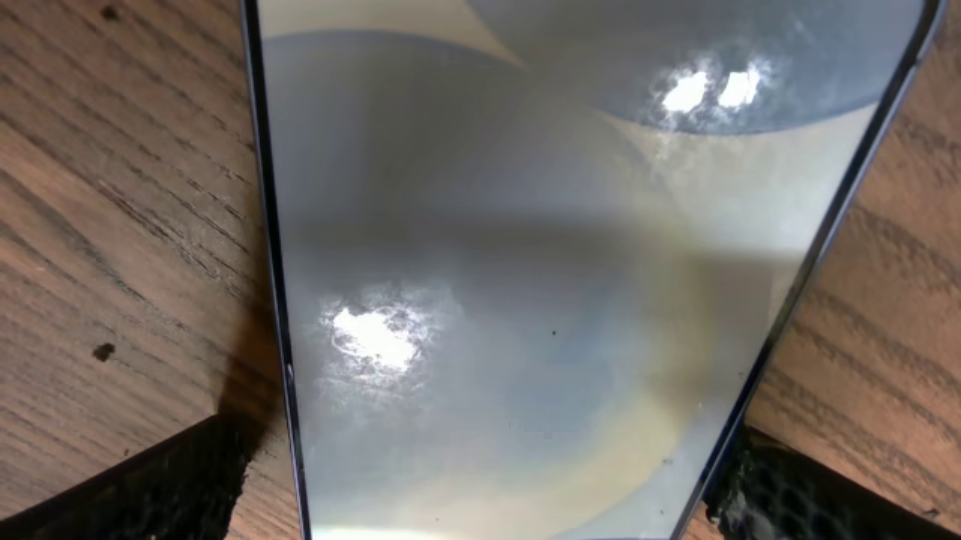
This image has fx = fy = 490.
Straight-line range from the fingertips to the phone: 56 millimeters.
